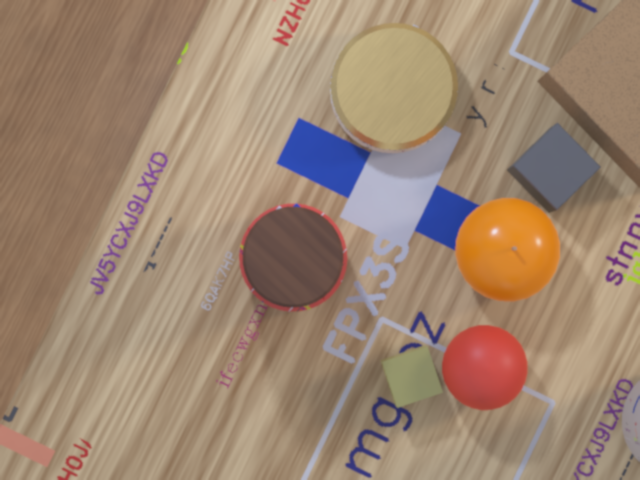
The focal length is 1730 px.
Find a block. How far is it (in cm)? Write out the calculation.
Location: (411, 376)
Edge pixels: (403, 352), (419, 399)
Apparent size = sqrt((419 - 403)^2 + (399 - 352)^2) = 50 px
Actual size ≈ 3.3 cm
Distance from the camera = focal length * actual size / apparent size = 1730 * 3.3 / 50 = 114.2 cm
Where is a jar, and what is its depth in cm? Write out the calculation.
Location: (293, 257)
Edge pixels: (255, 219), (331, 295)
Apparent size = sqrt((331 - 255)^2 + (295 - 219)^2) = 107 px
Actual size ≈ 6.9 cm
Distance from the camera = focal length * actual size / apparent size = 1730 * 6.9 / 107 = 111.6 cm
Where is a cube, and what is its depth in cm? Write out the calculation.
Location: (553, 168)
Edge pixels: (528, 192), (578, 144)
Apparent size = sqrt((578 - 528)^2 + (192 - 144)^2) = 69 px
Actual size ≈ 4.9 cm
Distance from the camera = focal length * actual size / apparent size = 1730 * 4.9 / 69 = 122.9 cm
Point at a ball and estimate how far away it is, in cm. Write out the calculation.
Location: (484, 367)
Edge pixels: (442, 367), (527, 367)
Apparent size = 527 - 442 = 85 px
Actual size ≈ 5.6 cm
Distance from the camera = focal length * actual size / apparent size = 1730 * 5.6 / 85 = 114.0 cm
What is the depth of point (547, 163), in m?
1.144
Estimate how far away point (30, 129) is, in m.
2.135
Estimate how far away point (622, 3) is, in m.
1.137
